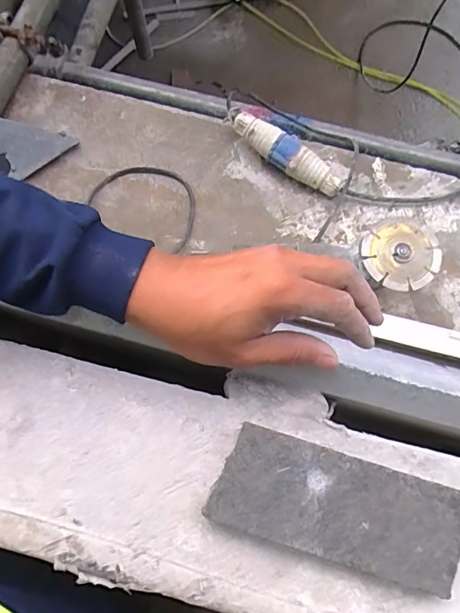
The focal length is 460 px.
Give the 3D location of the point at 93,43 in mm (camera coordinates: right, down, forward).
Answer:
(-309, -592, 1037)

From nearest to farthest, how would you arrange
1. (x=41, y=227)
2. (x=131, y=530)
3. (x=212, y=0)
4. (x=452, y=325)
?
(x=41, y=227) < (x=131, y=530) < (x=452, y=325) < (x=212, y=0)

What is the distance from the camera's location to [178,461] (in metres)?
0.300

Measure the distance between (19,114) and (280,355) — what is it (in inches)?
29.70

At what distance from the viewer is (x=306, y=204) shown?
0.765 meters

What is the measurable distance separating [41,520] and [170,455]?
9.0 centimetres

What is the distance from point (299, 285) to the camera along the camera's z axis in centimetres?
25.5

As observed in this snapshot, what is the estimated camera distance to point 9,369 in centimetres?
31.2

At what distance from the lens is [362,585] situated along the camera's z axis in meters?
0.286

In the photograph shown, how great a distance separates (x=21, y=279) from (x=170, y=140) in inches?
23.23

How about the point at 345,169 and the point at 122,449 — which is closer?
the point at 122,449

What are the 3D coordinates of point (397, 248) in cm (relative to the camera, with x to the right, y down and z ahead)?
(23.8, -8.2, 65.2)

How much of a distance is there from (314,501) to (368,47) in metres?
2.087

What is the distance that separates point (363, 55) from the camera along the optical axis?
76.46 inches

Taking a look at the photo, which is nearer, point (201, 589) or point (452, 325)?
point (201, 589)

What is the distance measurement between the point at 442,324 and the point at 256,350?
0.553 metres

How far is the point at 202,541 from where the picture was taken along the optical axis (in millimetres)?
289

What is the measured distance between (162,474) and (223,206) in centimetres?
53.6

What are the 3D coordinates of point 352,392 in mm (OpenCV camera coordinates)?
(82, 58, 309)

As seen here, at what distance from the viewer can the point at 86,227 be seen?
10.42 inches

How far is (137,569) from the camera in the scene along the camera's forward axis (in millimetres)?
285

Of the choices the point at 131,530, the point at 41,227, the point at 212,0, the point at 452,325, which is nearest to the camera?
the point at 41,227
